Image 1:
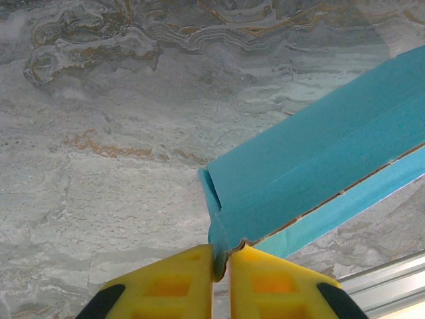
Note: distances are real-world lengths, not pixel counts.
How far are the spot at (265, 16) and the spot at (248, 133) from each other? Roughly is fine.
4 in
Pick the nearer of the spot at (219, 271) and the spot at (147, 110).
The spot at (219, 271)
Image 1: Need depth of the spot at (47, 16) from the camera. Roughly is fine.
8 in
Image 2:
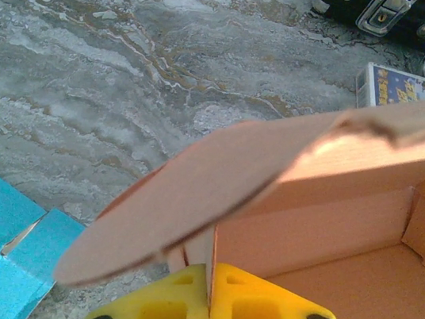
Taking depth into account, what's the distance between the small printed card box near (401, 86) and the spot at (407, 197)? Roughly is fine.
4 in
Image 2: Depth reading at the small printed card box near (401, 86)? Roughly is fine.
9 in
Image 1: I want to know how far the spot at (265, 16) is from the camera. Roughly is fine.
8 in
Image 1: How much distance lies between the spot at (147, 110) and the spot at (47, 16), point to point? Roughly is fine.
4 in
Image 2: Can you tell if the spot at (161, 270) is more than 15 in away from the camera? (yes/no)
No
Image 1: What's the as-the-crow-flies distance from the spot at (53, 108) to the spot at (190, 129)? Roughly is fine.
4 in
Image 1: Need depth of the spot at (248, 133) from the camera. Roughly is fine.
9 in
